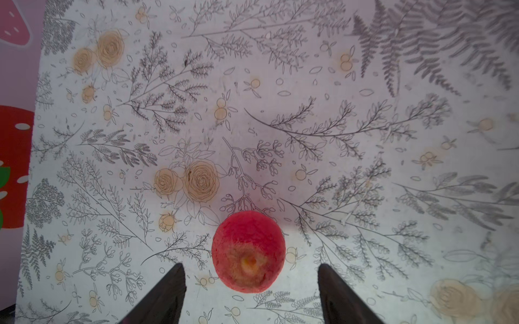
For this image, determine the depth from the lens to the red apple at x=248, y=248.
12.8 centimetres

